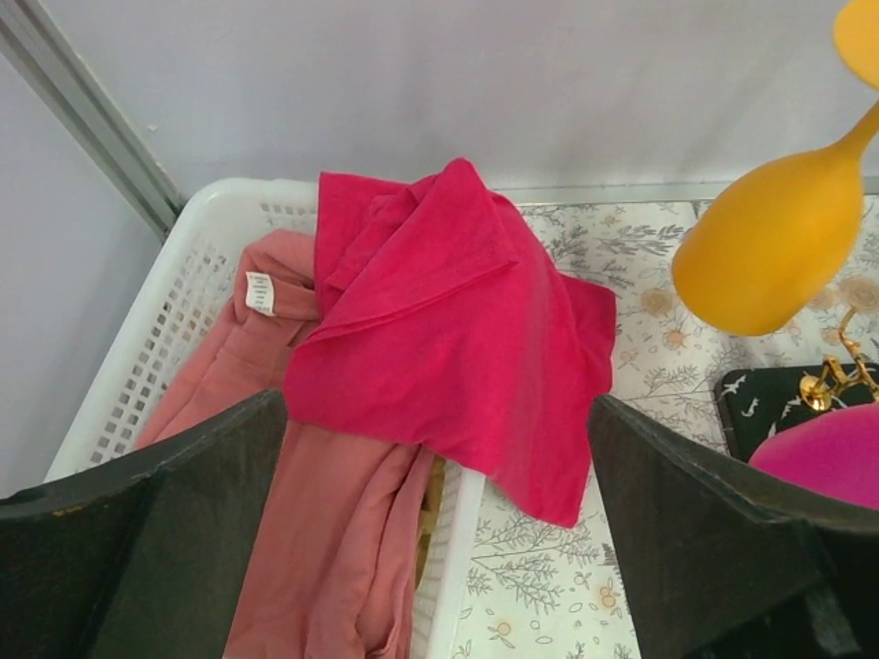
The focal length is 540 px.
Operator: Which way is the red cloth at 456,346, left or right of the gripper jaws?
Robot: right
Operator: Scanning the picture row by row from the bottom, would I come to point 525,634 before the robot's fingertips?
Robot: yes
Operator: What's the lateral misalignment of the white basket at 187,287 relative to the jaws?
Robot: 19.4 cm to the left
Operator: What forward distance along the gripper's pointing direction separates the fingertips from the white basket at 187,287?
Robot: 21.3 cm
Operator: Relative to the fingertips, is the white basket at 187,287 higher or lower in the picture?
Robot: higher
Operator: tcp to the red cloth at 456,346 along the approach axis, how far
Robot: 13.8 cm
